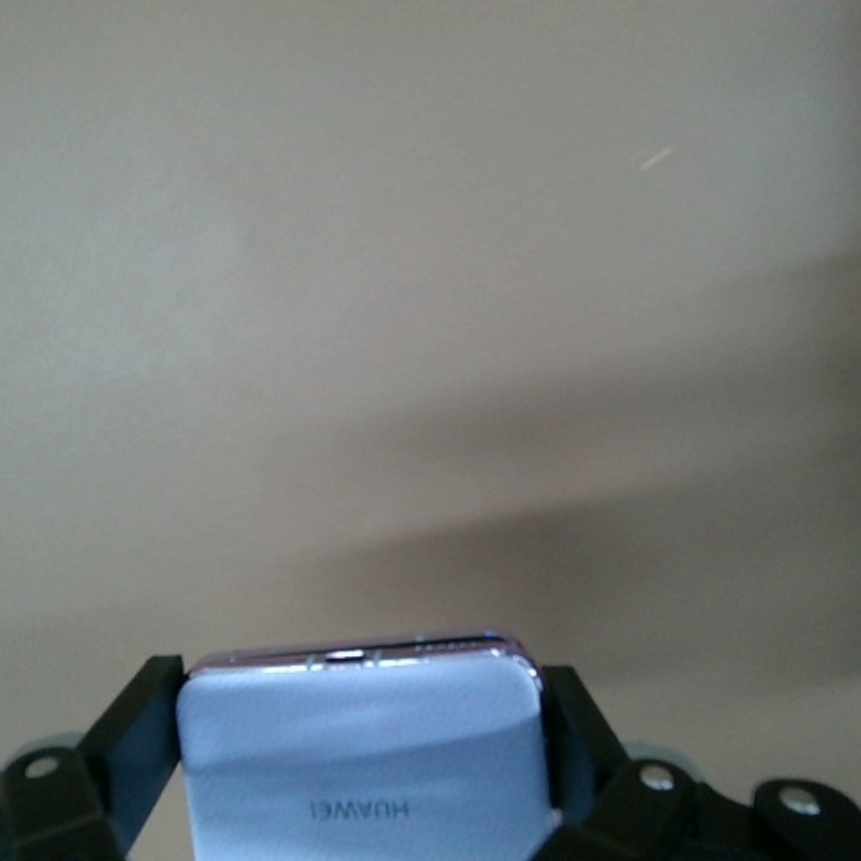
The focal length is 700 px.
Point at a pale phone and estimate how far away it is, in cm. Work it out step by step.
Position in the image: (397, 748)
Opposite edges: (184, 765), (544, 743)
Size in the image = √((544 - 184)² + (765 - 743)²) = 361 px
Actual size ≈ 7.5 cm
Depth = focal length × actual size / size in the image = 700 × 7.5 / 361 = 14.5 cm
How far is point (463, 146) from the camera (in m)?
0.31
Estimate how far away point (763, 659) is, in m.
0.35
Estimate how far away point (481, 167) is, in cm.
31.0
